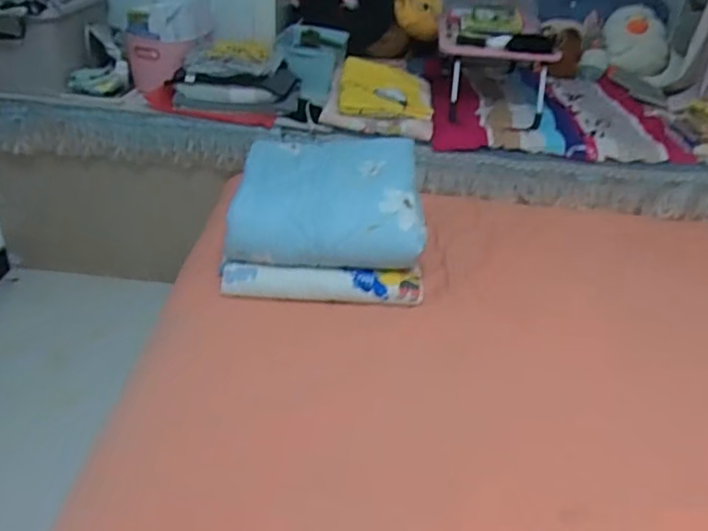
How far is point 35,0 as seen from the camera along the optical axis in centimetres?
172.1

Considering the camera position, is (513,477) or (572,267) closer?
(513,477)

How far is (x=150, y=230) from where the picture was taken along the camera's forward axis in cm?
213.0

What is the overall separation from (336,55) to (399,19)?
0.534 metres

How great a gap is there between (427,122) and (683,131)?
2.977 ft

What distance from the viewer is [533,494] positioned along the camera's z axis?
1552mm

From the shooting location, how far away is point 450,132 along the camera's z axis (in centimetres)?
197.4

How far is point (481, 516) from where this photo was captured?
1.525m

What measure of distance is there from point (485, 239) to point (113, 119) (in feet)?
3.888

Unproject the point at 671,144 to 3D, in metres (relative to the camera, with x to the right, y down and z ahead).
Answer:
(1.083, -0.414, 2.084)

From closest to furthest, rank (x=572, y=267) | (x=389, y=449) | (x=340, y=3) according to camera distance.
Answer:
1. (x=389, y=449)
2. (x=572, y=267)
3. (x=340, y=3)

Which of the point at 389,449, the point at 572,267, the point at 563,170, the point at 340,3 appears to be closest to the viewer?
the point at 389,449

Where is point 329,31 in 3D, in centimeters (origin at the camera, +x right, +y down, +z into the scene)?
(-9.5, -90.6, 236.8)

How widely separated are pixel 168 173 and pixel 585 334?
1.386m

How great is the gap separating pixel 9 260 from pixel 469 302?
1610 mm

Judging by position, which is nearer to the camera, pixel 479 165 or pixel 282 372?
pixel 282 372

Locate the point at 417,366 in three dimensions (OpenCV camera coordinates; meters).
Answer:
(0.159, 0.254, 1.534)

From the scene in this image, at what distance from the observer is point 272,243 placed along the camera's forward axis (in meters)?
1.427

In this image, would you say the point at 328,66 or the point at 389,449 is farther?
the point at 328,66

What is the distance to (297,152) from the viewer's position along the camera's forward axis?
1.597 m

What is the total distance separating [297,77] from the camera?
204.4 centimetres

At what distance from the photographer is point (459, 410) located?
1558 millimetres

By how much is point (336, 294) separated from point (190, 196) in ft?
2.850
